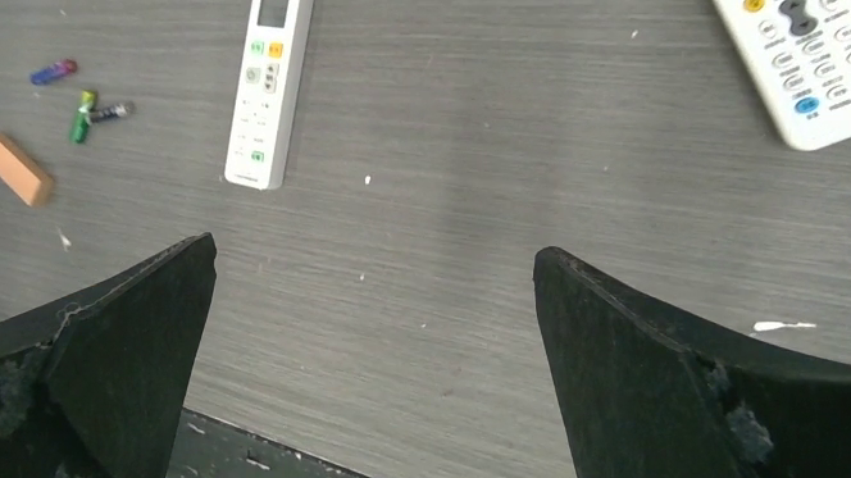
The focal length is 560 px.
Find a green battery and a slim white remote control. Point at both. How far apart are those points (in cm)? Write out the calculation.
Green battery: pixel (78, 128), depth: about 43.9 cm
Slim white remote control: pixel (833, 86), depth: about 24.6 cm
Offset across the image: about 44.4 cm
Depth offset = 43.9 - 24.6 = 19.3 cm
Straight-line distance = sqrt(offset across the image^2 + depth offset^2) = sqrt(44.4^2 + 19.3^2) = 48.4 cm
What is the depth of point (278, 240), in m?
0.38
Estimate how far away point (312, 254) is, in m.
0.37
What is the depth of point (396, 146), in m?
0.35
